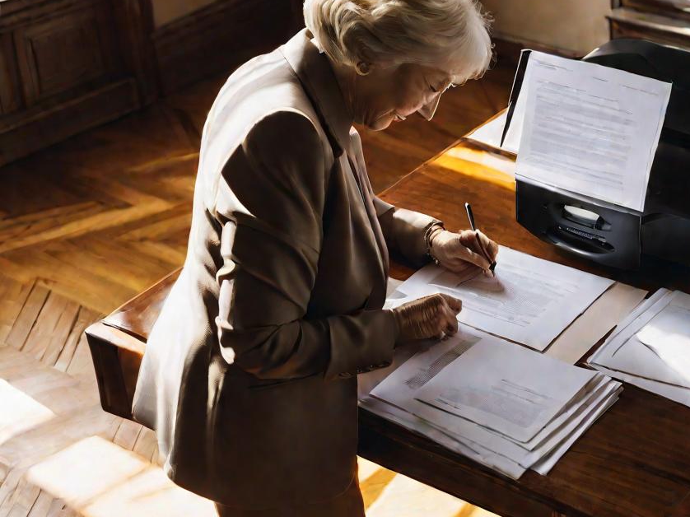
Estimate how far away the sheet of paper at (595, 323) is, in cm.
220.3
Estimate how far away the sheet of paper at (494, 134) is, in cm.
291.8
